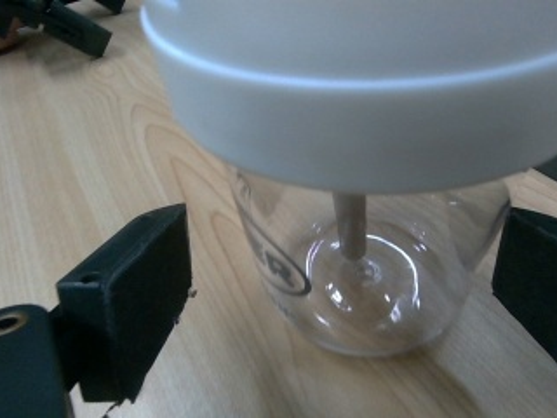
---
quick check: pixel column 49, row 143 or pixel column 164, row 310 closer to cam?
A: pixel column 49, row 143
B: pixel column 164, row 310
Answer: B
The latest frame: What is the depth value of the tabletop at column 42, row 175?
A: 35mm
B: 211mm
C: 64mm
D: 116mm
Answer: B
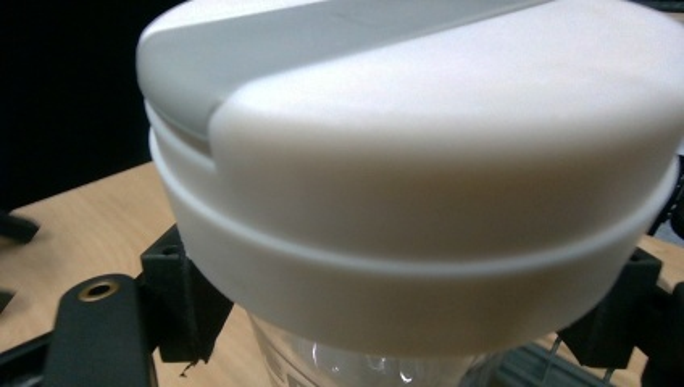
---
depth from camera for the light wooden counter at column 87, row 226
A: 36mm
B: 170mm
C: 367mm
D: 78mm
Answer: C
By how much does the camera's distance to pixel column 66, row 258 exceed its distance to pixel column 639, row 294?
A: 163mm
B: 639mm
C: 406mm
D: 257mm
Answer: D
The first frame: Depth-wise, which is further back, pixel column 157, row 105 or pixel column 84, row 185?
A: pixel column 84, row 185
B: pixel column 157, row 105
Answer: B
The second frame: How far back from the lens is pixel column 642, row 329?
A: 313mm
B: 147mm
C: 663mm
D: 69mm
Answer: D
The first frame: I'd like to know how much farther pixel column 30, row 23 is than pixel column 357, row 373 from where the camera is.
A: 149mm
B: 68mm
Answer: A
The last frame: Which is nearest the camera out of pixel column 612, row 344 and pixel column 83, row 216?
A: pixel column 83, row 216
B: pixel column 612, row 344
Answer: B
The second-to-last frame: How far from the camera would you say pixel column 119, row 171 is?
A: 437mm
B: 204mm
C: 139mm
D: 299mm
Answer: B
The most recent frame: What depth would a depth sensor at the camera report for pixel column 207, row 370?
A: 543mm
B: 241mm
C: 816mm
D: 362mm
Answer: B
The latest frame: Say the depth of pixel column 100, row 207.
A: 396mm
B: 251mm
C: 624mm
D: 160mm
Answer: A
